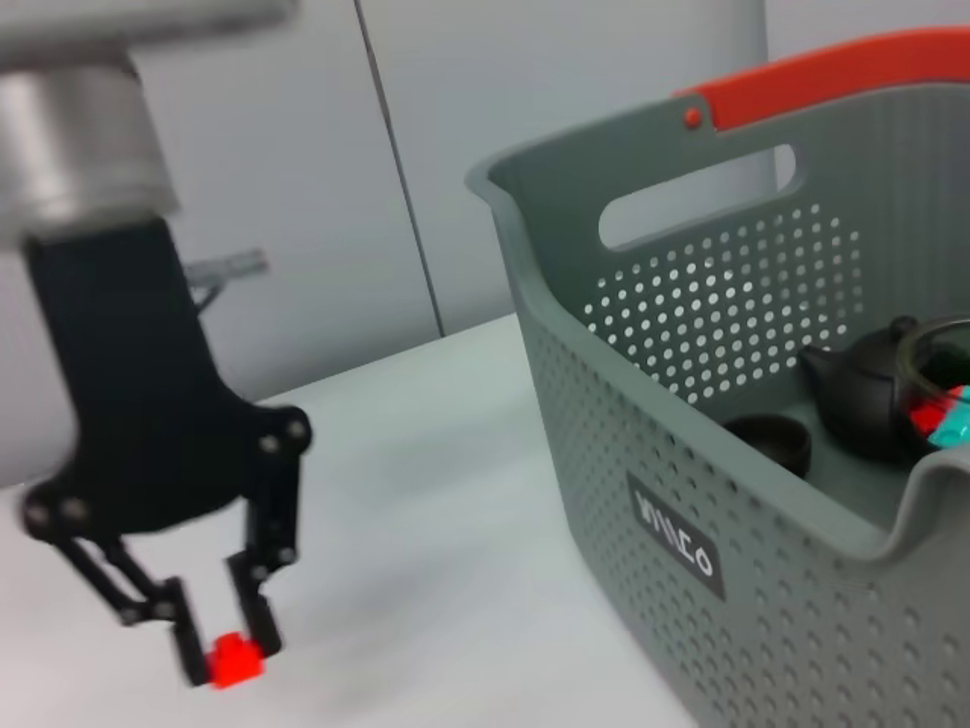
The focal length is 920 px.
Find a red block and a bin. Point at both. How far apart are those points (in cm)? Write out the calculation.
Red block: at (237, 660), depth ≈ 35.2 cm
Bin: at (726, 501), depth ≈ 25.0 cm
Difference across the image ≈ 17.7 cm
Depth difference = 35.2 − 25.0 = 10.2 cm
Total distance = √(difference across the image² + depth difference²) = √(17.7² + 10.2²) = 20.4 cm
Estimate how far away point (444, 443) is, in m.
0.571
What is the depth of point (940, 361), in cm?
38.9
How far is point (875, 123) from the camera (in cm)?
46.0
